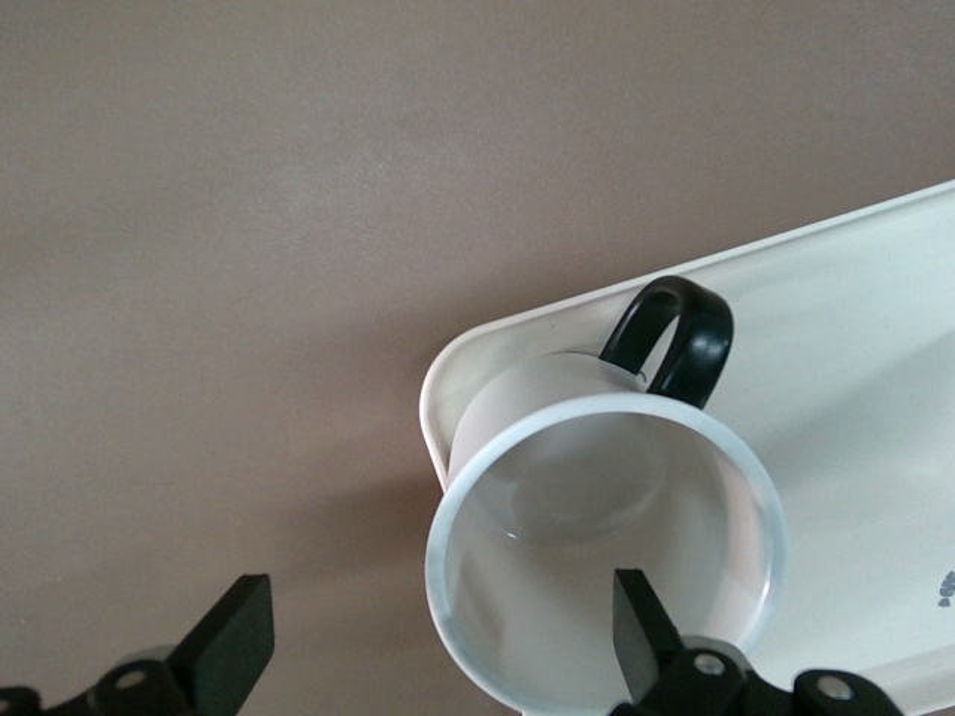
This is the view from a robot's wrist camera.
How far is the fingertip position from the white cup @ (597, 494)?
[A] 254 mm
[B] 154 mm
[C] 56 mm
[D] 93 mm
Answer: D
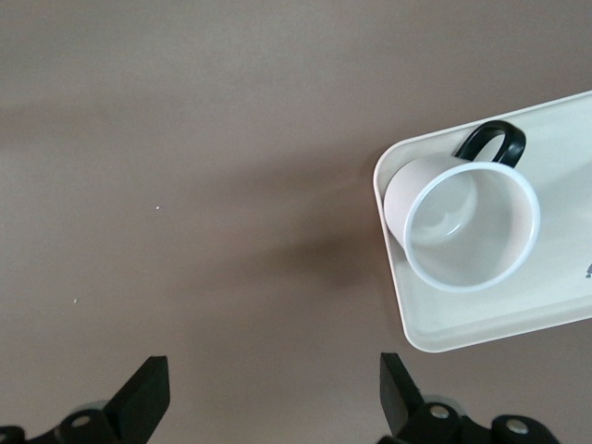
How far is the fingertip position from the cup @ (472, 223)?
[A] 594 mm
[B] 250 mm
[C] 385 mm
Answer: B
